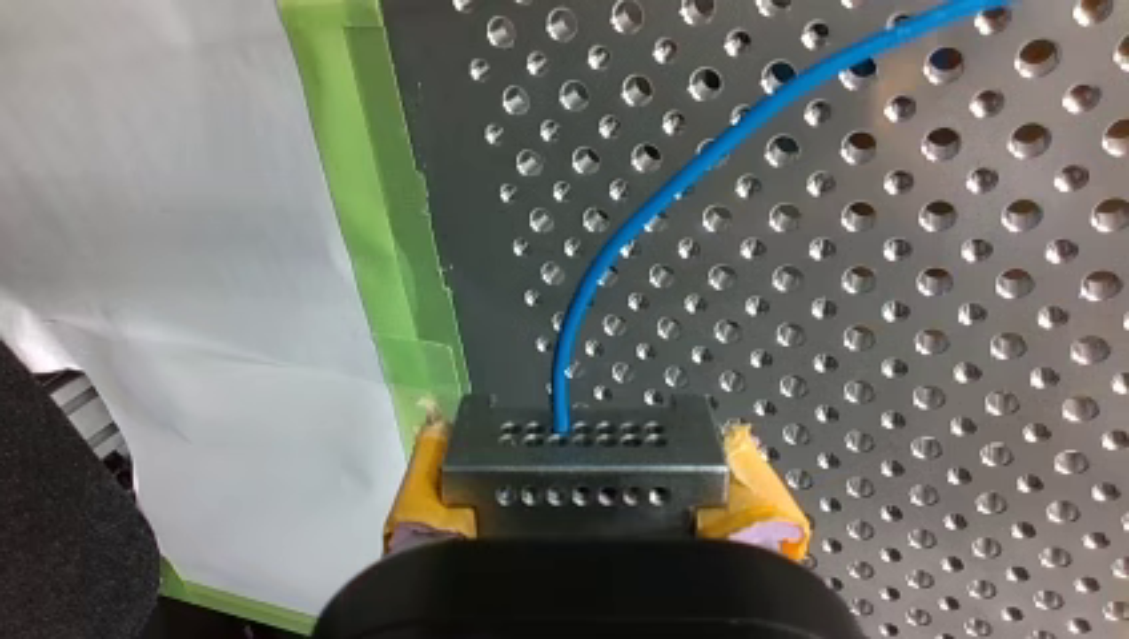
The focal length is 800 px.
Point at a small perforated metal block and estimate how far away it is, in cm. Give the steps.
Position in the image: (613, 480)
Opposite edges: (443, 467), (725, 467)
Apparent span = 725 - 443 = 282 px
Actual span ≈ 3.9 cm
Depth = focal length · actual span / apparent span = 800 · 3.9 / 282 = 11.1 cm
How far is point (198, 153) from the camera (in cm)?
32.5
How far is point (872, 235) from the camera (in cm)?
22.8
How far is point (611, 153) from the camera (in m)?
0.246
